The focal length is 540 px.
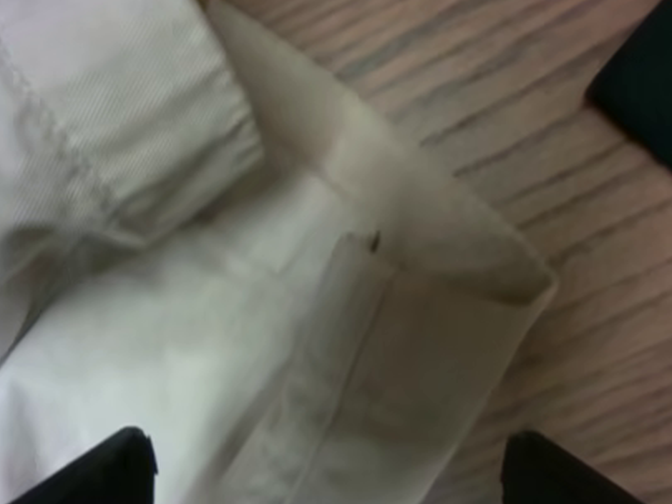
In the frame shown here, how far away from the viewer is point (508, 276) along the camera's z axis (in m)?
0.13

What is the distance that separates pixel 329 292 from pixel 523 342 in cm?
5.0

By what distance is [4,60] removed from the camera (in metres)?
0.14

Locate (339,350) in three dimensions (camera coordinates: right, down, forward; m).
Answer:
(0.001, 0.026, 0.139)

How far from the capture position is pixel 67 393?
150 millimetres

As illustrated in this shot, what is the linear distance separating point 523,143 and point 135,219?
10.0cm

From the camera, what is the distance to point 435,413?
0.446 ft

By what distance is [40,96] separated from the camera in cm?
13.4

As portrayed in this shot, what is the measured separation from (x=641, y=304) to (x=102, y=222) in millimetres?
136

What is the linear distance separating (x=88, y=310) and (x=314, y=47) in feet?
0.31

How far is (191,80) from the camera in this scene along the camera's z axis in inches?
5.08

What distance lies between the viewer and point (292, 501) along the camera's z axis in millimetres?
140

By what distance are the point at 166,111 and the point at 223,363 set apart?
0.07 meters

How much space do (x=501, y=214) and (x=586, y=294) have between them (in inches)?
1.11

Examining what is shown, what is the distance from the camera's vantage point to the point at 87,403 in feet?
0.49

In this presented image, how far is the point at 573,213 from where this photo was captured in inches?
5.21

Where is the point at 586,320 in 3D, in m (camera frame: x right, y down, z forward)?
(0.061, 0.017, 0.132)

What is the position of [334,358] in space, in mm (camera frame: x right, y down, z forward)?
(0, 28, 139)
